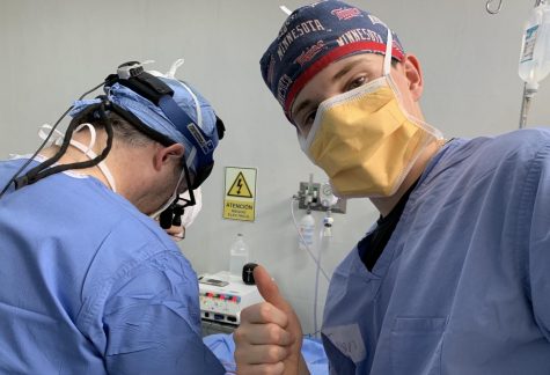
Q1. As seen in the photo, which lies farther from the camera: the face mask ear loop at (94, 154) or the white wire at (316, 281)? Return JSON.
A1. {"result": "white wire"}

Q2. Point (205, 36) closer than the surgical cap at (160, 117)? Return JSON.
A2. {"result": false}

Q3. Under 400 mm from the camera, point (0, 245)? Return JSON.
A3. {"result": false}

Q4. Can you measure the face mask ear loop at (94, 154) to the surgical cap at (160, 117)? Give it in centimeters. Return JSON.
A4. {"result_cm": 14.3}

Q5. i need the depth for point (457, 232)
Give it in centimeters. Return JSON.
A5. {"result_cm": 85.2}

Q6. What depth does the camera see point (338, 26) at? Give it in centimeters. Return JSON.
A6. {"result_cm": 102.7}

